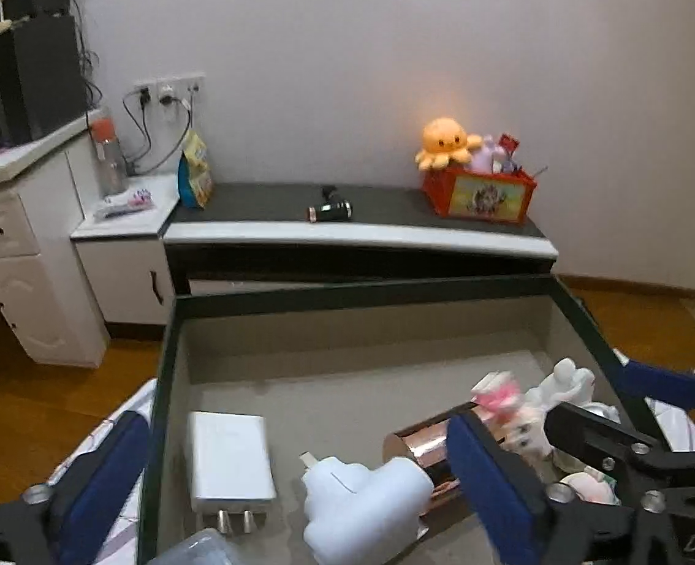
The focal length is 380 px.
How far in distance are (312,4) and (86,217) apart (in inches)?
37.19

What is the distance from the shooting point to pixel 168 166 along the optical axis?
1154 mm

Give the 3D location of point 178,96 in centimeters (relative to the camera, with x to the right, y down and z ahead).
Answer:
(-51.5, -60.9, 101.8)

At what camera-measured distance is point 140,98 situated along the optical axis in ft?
3.256

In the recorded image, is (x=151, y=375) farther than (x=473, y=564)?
Yes

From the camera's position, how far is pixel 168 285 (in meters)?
1.019

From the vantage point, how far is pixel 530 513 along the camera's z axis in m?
0.064

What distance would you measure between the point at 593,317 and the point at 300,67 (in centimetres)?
155.5

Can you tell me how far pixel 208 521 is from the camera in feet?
0.504

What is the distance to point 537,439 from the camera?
17.1 cm

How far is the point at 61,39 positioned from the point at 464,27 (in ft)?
4.032

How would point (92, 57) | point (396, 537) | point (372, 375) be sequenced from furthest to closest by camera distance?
point (92, 57) > point (372, 375) > point (396, 537)

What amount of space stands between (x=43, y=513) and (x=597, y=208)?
1.827m

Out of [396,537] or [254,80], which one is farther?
[254,80]

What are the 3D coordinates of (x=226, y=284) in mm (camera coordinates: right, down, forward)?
(-344, 4, 1039)

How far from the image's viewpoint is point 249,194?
3.800 feet

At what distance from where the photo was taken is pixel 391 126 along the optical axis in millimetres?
1166

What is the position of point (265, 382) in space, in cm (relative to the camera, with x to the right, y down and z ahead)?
(-5.2, 6.4, 23.3)

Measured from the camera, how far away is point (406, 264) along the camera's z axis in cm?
104.9

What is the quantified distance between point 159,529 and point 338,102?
3.922ft

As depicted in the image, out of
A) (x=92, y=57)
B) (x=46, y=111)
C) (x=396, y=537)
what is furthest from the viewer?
(x=92, y=57)

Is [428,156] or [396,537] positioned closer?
[396,537]

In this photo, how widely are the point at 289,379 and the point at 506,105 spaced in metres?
1.272
